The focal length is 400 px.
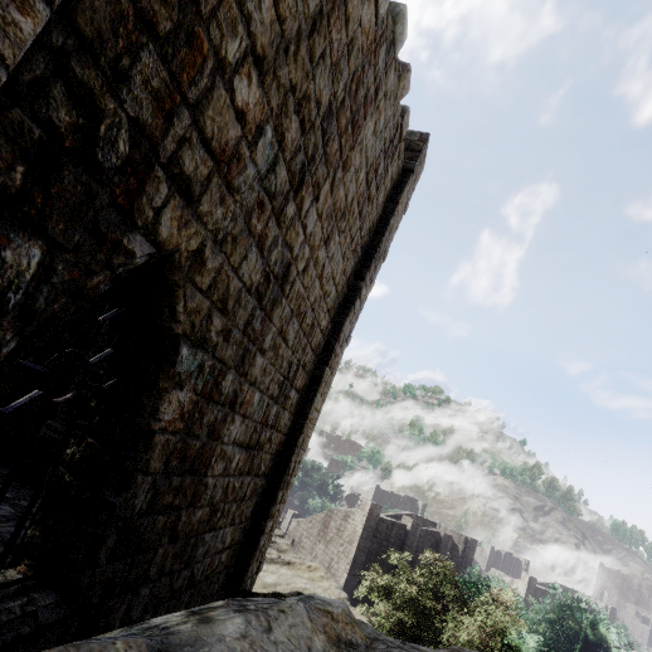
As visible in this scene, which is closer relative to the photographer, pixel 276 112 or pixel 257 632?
pixel 257 632

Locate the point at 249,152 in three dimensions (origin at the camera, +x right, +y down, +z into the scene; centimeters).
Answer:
(-76, -168, 407)

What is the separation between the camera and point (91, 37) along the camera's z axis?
2209 mm

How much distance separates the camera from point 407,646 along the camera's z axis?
10.4 feet

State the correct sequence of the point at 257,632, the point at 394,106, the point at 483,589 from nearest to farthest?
1. the point at 257,632
2. the point at 394,106
3. the point at 483,589

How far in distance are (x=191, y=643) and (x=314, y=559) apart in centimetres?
3951

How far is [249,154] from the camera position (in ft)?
13.4

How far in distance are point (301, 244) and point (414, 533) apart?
118ft

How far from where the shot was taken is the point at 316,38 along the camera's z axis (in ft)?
15.1

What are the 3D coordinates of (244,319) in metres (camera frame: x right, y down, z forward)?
(-1.06, -0.07, 5.15)

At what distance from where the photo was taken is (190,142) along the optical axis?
321 cm

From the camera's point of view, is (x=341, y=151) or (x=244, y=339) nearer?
(x=244, y=339)

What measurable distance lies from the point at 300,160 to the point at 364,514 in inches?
1313

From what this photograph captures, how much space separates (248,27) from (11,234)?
2.58 meters

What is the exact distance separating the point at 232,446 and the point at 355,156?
5.31m

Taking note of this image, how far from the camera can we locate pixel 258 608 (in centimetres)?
231

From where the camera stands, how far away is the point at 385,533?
34.0 meters

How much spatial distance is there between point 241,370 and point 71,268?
126 inches

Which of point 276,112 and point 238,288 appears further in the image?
point 238,288

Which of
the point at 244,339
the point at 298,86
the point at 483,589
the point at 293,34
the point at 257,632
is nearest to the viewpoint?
the point at 257,632

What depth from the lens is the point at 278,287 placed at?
5907mm

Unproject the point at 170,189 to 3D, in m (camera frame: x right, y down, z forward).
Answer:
(-1.22, -1.05, 3.16)

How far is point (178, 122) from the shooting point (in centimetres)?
302
